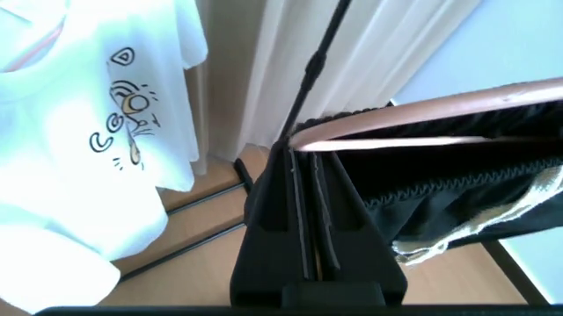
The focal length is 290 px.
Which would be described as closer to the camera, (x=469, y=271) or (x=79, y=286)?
(x=79, y=286)

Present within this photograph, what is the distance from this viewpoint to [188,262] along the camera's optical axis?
108.6 centimetres

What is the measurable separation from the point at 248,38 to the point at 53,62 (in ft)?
1.637

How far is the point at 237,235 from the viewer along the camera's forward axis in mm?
1173

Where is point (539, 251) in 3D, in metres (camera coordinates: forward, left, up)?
(1.215, -1.091, -0.402)

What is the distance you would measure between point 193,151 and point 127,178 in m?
0.357

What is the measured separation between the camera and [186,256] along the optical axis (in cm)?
109.2

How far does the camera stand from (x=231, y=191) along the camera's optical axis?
1257 millimetres

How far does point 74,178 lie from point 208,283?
83.1 centimetres

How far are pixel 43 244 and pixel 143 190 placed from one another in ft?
0.891

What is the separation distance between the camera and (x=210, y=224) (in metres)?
1.168

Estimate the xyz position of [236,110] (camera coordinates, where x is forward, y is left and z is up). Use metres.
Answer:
(0.974, 0.155, 0.160)

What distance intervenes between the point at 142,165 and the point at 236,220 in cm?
71.9

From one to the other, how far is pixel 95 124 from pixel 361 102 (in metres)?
1.378

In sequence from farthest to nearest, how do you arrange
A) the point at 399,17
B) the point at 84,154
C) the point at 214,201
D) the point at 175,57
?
1. the point at 214,201
2. the point at 399,17
3. the point at 175,57
4. the point at 84,154

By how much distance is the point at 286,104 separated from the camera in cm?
109.6

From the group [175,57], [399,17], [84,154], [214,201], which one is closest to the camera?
[84,154]

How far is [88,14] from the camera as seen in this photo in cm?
30.5

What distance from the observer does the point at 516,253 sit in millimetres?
1297

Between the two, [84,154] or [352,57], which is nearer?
[84,154]

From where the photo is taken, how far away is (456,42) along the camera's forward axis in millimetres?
1264

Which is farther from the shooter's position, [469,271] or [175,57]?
[469,271]

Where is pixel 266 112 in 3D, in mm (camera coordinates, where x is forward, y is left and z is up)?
(1159, 63, 180)
